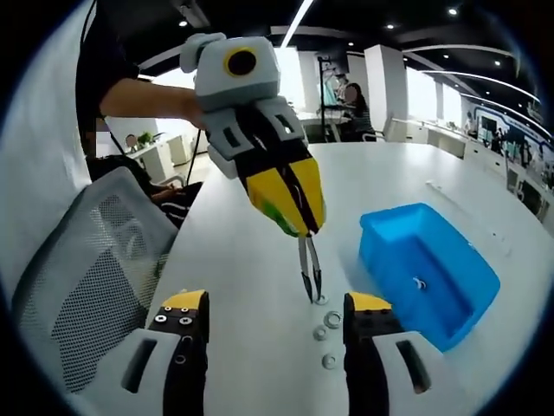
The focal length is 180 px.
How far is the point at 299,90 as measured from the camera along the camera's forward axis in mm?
3422

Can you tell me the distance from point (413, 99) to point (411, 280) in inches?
201.13

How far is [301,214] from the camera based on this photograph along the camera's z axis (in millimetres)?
112

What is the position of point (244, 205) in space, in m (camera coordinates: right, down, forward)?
(-0.063, -0.012, 0.340)

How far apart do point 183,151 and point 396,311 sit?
4.279m

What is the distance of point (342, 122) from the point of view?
1979 mm

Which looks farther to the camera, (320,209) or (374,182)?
(374,182)

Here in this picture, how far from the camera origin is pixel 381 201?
0.305 m

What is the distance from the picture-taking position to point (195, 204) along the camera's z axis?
0.368 meters

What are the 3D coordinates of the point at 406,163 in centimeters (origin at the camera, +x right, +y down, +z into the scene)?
(42.6, -16.2, 48.3)

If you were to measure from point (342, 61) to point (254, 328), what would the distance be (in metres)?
1.997

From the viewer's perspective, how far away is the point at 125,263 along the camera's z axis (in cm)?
18.2

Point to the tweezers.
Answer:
[311,269]

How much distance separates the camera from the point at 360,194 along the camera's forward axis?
1.095 ft

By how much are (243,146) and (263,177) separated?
3.1 cm

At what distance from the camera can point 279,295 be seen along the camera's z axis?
0.575 ft

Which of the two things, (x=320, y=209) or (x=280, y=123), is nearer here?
(x=320, y=209)

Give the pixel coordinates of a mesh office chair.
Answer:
[96, 261]

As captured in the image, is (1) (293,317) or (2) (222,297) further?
(2) (222,297)
